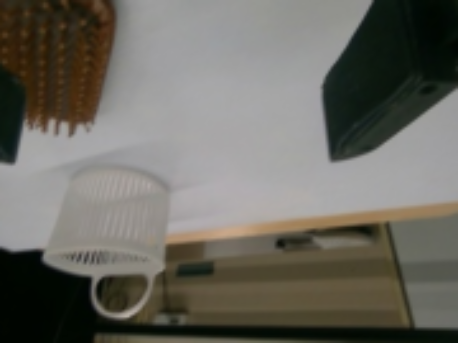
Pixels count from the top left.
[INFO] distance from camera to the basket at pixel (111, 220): 31.4 centimetres.
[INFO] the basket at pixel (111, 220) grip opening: 11.9 centimetres.
